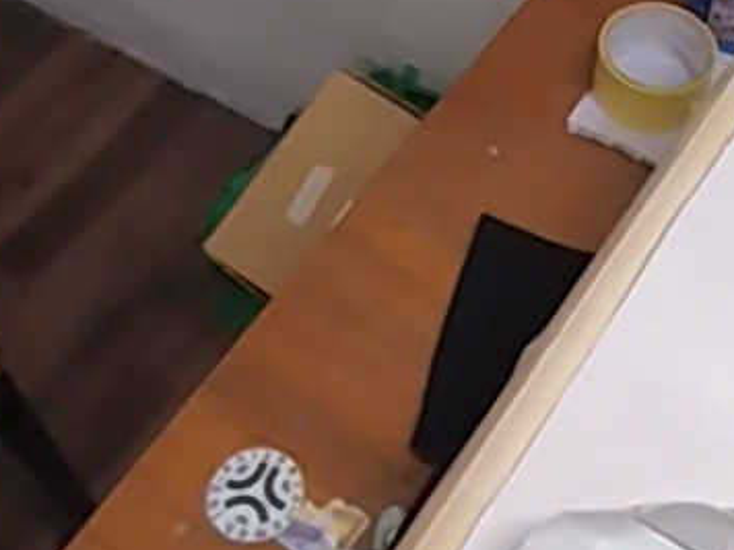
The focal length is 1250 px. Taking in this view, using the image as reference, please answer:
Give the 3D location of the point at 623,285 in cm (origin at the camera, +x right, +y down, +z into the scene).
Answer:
(13.8, 0.6, 66.6)

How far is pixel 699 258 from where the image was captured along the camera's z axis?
664mm

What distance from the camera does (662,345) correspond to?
64.6cm

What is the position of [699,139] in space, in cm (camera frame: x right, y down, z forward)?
(19.2, -7.8, 70.4)

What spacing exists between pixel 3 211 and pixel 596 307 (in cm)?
142.7

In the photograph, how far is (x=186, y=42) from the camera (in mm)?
2279

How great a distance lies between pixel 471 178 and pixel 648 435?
0.327 metres

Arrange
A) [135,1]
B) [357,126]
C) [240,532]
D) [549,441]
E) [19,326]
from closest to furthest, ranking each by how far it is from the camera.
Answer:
[549,441] < [240,532] < [357,126] < [19,326] < [135,1]

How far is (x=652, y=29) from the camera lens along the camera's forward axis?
0.920 metres

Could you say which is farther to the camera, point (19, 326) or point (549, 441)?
point (19, 326)

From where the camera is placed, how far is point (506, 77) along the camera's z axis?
939 millimetres

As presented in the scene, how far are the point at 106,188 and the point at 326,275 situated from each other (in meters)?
1.126

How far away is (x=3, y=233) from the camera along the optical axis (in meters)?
1.905

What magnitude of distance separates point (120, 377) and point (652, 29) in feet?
3.514

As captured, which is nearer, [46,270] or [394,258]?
[394,258]

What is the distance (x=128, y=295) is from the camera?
182.9 centimetres

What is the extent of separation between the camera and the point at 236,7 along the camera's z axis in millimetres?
2243

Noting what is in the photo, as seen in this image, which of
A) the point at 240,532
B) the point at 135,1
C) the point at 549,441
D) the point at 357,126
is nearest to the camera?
the point at 549,441

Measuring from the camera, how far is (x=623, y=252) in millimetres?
677

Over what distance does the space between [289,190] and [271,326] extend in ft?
1.937

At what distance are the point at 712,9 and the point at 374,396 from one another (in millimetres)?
383

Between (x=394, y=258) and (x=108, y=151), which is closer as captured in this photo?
(x=394, y=258)

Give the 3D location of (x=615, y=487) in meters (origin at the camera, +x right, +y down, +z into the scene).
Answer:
(0.122, 0.105, 0.612)
